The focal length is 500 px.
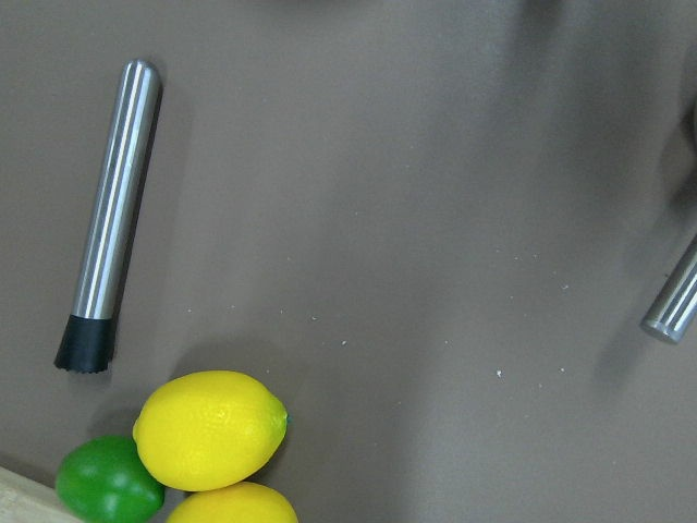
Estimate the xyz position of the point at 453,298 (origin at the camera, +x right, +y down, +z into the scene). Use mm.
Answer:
(64, 24, 313)

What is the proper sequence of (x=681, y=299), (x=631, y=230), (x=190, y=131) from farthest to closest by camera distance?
1. (x=190, y=131)
2. (x=631, y=230)
3. (x=681, y=299)

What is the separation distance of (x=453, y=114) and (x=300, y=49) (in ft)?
0.36

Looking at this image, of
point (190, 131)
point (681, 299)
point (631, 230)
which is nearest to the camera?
point (681, 299)

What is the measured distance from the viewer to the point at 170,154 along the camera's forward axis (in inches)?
13.53

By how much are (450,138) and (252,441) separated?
215mm

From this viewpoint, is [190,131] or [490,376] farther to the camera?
[190,131]

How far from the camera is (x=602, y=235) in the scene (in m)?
0.30

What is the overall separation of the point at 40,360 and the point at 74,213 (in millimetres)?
107

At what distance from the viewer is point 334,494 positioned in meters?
0.32

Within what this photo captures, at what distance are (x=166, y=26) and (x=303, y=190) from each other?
0.495 feet

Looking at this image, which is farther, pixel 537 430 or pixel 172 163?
pixel 172 163

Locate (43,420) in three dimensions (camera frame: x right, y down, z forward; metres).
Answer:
(-0.216, 0.113, 0.354)

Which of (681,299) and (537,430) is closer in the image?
(681,299)

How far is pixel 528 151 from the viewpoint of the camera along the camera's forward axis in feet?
1.01

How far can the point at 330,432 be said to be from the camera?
0.32 m

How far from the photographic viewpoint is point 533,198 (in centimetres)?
30.7

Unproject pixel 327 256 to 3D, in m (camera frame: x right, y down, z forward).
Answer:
(-0.015, -0.002, 0.326)

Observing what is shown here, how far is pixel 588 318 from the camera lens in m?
0.30

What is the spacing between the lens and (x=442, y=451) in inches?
12.28

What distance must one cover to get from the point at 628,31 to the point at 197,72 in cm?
27.4

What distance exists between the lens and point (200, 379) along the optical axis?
29.4cm
